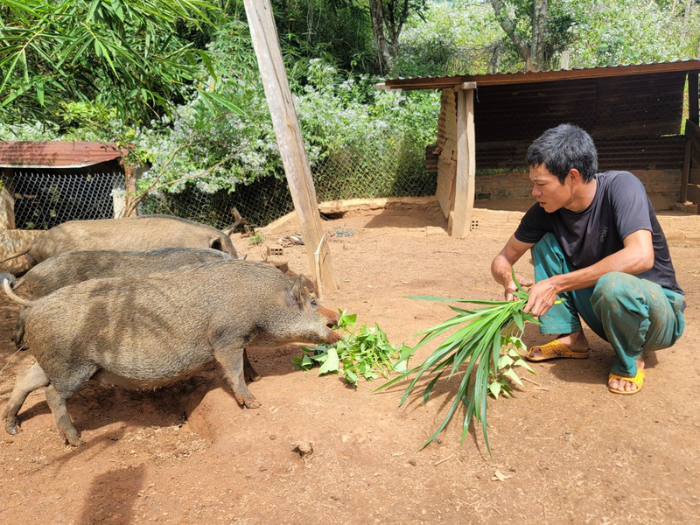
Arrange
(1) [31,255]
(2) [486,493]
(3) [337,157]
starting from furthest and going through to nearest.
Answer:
(3) [337,157], (1) [31,255], (2) [486,493]

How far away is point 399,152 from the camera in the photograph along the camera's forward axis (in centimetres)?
1205

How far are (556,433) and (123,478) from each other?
90.5 inches

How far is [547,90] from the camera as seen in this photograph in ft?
39.2

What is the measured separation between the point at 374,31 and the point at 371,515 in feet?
47.4

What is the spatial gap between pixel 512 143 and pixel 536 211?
9189 millimetres

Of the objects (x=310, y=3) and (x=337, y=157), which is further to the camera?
(x=310, y=3)

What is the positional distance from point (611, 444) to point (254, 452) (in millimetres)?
1801

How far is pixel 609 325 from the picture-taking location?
317 centimetres

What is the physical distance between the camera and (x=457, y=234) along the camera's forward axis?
9.40 metres

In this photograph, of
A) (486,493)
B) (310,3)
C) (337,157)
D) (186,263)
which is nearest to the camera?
(486,493)

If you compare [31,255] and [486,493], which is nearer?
[486,493]

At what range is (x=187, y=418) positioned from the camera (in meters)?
4.16

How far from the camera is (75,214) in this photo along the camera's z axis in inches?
413

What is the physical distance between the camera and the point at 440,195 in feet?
36.9

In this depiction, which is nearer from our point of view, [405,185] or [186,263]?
[186,263]

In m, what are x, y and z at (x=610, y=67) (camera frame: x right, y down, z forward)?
(3.40, -2.54, 7.90)

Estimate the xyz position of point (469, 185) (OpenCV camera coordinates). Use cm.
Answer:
(180, -115, 915)

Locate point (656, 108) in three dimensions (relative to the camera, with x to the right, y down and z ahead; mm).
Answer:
(5946, -2977, 11718)

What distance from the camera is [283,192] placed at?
1207cm

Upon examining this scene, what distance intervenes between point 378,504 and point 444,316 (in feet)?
7.25

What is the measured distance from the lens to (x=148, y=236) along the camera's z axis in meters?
6.41

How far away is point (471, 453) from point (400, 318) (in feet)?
6.11
